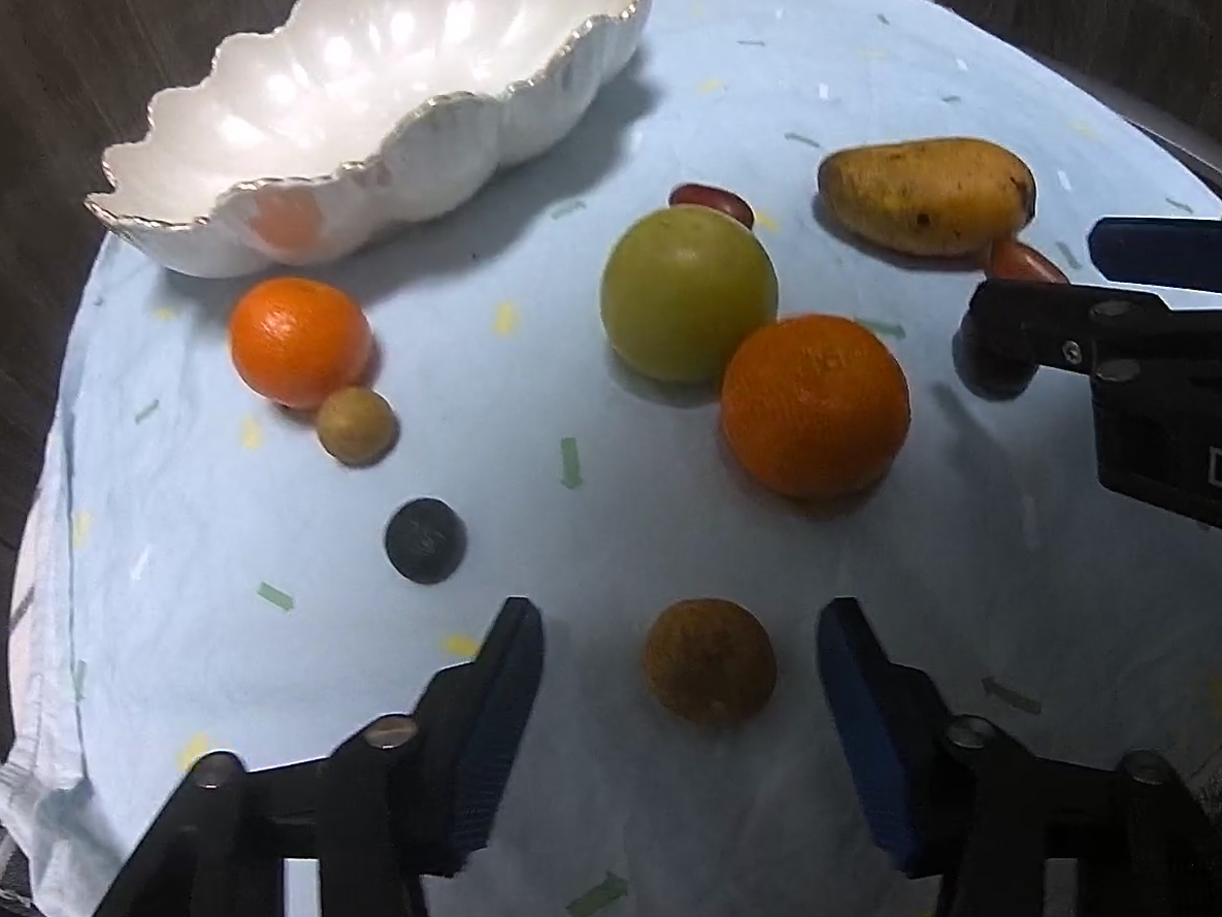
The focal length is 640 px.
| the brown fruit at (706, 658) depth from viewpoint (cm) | 11.9 |
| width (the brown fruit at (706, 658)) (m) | 0.027 |
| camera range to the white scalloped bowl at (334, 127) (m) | 0.280 |
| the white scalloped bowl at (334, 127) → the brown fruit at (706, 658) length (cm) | 33.5 |
